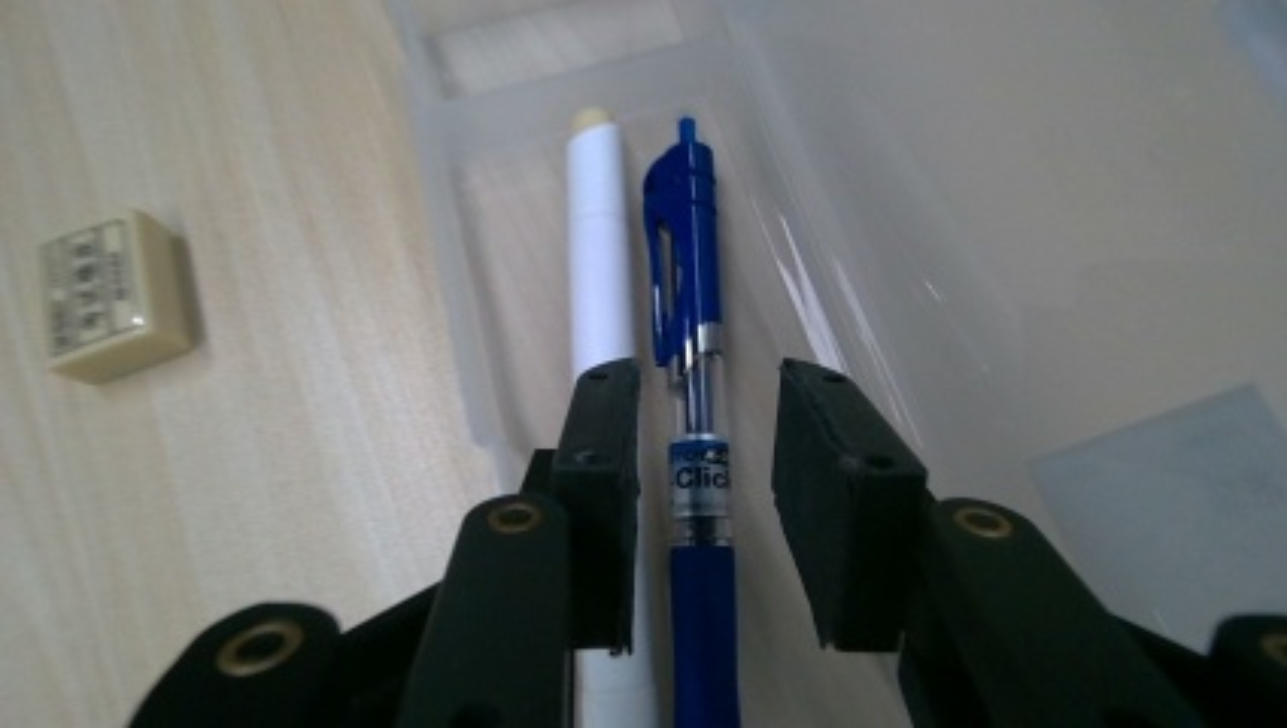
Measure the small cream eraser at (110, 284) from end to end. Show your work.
Real size ≈ 3.2 cm
Endpoints: (100, 226), (127, 372)
Apparent size = √((127 - 100)² + (372 - 226)²) = 148 px
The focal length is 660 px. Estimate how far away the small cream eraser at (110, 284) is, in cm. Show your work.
Distance = focal length · real size / apparent size = 660 · 3.2 / 148 = 14.3 cm
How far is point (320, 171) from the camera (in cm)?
15.9
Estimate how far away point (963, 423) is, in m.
0.134
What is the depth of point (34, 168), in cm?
16.2
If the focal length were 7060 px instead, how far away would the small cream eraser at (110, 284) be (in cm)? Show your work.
Distance = focal length · real size / apparent size = 7060 · 3.2 / 148 = 152.6 cm
